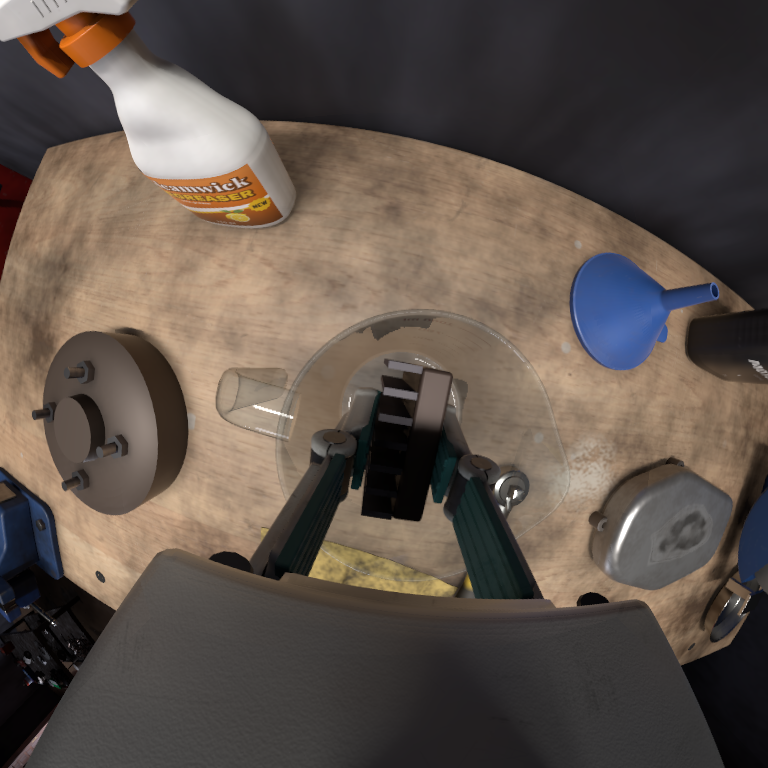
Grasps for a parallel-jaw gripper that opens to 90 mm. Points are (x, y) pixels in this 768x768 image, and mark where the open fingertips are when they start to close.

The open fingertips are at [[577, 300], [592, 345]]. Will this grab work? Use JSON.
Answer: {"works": false, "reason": "slips"}

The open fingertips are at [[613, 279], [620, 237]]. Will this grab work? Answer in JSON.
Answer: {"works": false, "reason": "finger_hits_object"}

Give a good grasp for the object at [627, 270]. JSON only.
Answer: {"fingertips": [[668, 272], [683, 326]]}

